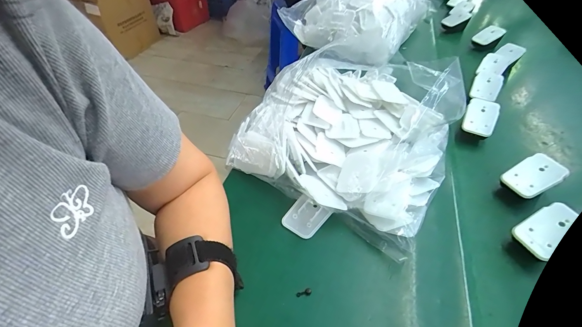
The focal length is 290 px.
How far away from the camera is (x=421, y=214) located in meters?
0.314

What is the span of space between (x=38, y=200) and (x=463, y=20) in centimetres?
80.6

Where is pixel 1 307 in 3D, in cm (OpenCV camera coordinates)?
(-13.2, 6.6, 13.2)

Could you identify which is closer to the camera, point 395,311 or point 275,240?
point 395,311

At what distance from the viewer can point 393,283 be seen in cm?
29.0

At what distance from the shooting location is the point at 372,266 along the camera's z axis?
0.304 m

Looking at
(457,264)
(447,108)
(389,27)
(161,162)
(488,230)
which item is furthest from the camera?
(389,27)

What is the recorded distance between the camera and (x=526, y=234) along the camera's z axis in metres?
0.300

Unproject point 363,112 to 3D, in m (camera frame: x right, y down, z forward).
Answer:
(0.113, -0.079, 0.447)

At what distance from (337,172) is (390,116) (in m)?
0.140

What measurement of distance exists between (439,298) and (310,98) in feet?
1.039

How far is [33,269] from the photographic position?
0.142 m

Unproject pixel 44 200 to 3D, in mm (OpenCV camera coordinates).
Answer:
(-126, 19, 148)

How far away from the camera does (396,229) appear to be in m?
0.304

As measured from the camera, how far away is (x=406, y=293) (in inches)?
11.11

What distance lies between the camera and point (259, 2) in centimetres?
194.2

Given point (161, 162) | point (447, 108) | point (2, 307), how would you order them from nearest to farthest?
point (2, 307) < point (161, 162) < point (447, 108)

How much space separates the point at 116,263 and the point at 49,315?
40 millimetres

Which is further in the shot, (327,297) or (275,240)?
(275,240)

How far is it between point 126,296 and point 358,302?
0.200m

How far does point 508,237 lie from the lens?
1.080 ft

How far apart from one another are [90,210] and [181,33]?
2258 mm

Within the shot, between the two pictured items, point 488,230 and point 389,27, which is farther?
point 389,27
